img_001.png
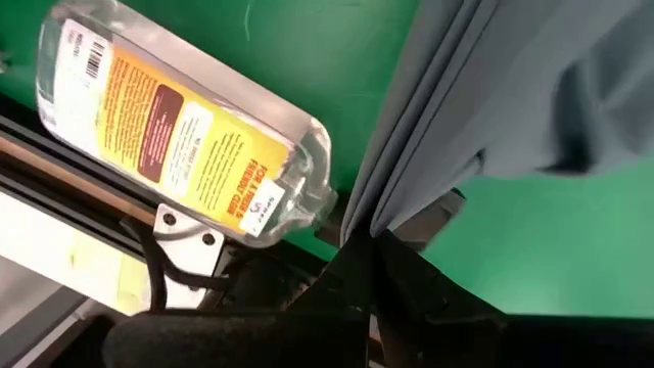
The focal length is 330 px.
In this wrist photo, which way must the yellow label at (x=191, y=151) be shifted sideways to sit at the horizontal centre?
right
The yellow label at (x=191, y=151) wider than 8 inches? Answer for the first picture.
No.
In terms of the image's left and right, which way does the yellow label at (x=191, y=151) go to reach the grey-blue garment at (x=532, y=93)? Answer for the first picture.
right
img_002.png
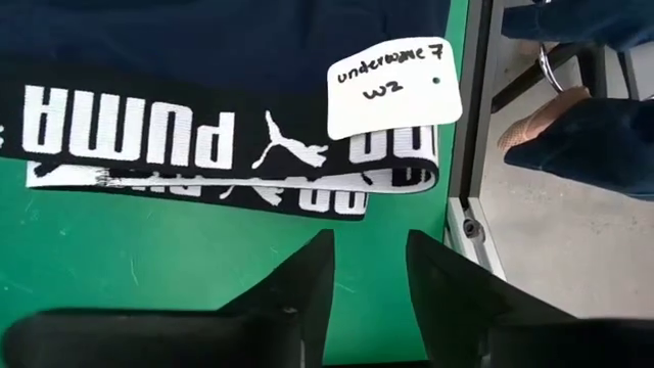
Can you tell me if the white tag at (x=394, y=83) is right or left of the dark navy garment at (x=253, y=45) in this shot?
right
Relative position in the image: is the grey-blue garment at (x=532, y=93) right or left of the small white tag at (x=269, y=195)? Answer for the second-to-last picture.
right
